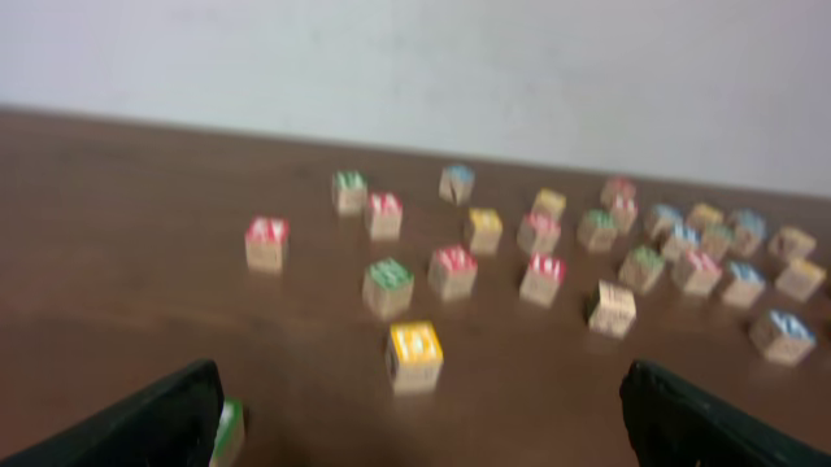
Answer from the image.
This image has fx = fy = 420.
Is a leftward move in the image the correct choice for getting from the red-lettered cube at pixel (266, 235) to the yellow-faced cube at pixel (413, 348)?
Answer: no
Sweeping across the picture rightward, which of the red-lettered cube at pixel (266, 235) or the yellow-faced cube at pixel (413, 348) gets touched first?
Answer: the red-lettered cube
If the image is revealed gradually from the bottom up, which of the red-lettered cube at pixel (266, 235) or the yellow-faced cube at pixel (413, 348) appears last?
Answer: the red-lettered cube
